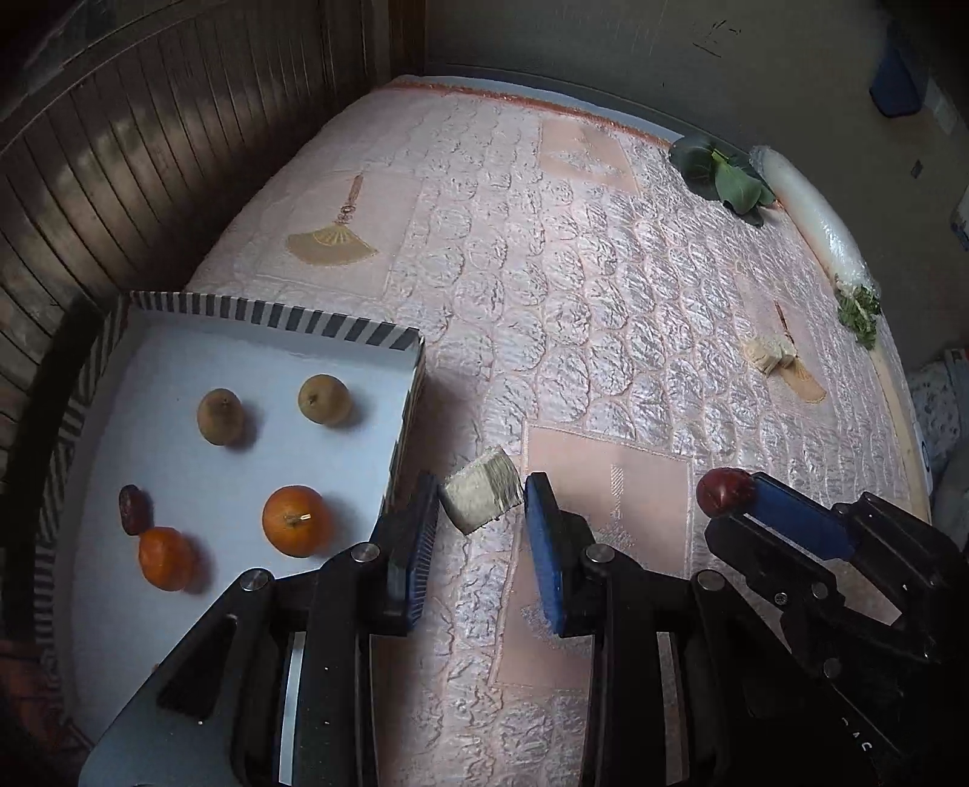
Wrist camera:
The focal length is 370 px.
the striped box vs the pale sugarcane chunk nearer = the pale sugarcane chunk
direct distance the quilted bed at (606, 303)–the pale sugarcane chunk at (482, 498) = 17 cm
distance camera to the quilted bed = 23 cm
